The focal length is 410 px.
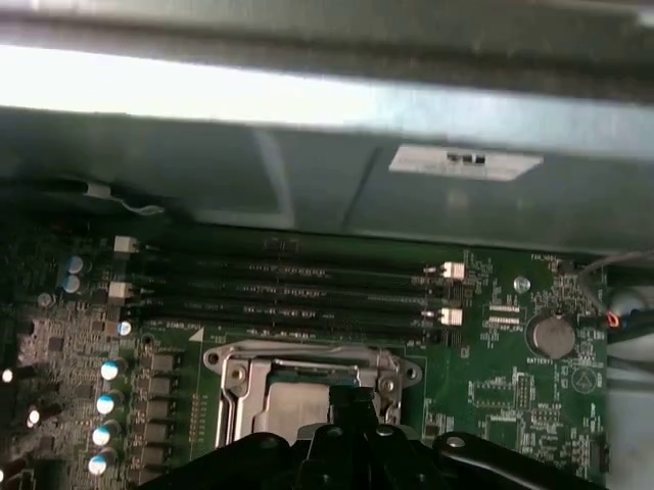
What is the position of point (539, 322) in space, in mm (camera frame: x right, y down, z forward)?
(102, 35, 192)

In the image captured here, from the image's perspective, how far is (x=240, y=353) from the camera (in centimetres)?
18.8

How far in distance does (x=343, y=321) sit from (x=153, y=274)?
92 millimetres

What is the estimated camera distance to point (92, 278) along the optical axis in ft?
0.63

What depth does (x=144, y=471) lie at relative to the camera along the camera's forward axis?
180mm

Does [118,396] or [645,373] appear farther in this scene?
[645,373]

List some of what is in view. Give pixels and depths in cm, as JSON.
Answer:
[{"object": "cpu", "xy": [287, 409], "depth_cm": 18.2}]

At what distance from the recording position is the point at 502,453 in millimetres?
103

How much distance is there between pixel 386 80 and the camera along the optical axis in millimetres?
49

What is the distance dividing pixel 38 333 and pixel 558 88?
0.22 meters

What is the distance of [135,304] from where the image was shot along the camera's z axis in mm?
182

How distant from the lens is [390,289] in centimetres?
19.4

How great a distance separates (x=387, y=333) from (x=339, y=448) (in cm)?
9.5

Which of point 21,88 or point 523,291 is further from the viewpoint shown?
point 523,291

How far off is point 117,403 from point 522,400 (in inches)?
7.45

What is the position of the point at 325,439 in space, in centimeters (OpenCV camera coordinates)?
(0.0, 5.1, 10.8)

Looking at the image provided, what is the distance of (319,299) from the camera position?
0.19 metres

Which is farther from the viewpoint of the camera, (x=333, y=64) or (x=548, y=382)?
(x=548, y=382)
